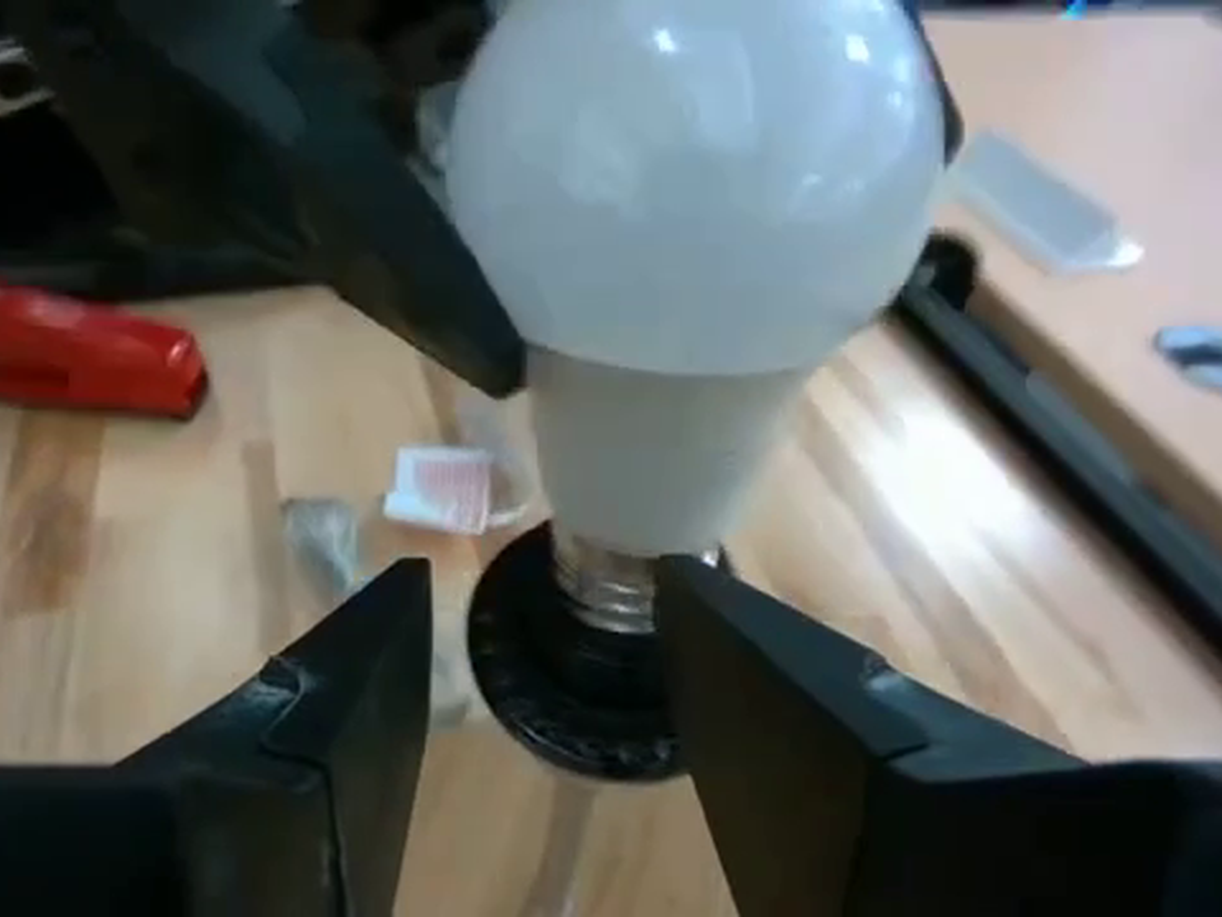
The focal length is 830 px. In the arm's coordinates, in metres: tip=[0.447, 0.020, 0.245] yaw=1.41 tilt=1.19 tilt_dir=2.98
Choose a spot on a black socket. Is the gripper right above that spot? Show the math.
Black socket: at (561, 676)
Where the gripper would land: (554, 747)
Offset right in the image ≈ 0.001 m
Offset up in the image ≈ 0.011 m
Image right, in the arm's axes = (cos(yaw), sin(yaw)) = (cos(1.41), sin(1.41)) = (0.160, 0.987)
Image up, in the arm's axes = (-sin(yaw), cos(yaw)) = (-0.987, 0.160)
Move = offset right × image right + offset up × image up = 0.001 × (0.160, 0.987) + 0.011 × (-0.987, 0.160) = (-0.011, 0.003) m
New position = tip + move = (0.447, 0.020) + (-0.011, 0.003) = (0.436, 0.023) m
Distance to move = √((-0.011)² + 0.003²) = 0.011 m
Lined up (within 0.02 m)? 0.011 < 0.02, so yes
